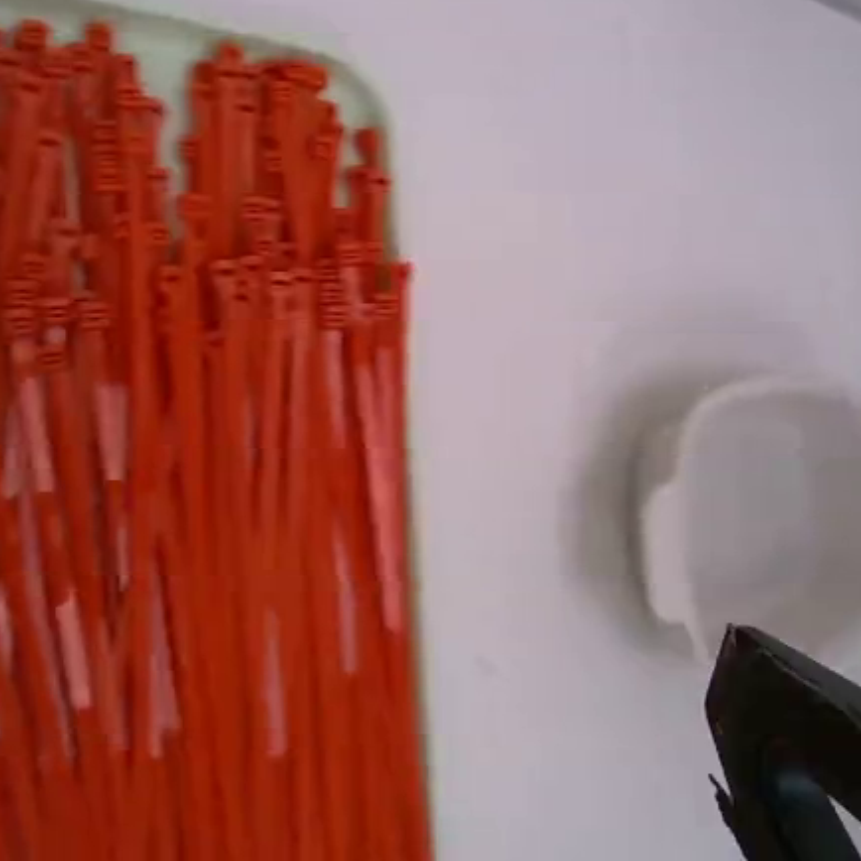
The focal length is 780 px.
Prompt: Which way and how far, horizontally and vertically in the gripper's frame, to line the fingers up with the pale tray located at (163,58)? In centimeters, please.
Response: 5.7 cm left; 5.9 cm up

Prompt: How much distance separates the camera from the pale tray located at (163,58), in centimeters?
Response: About 26.6 cm

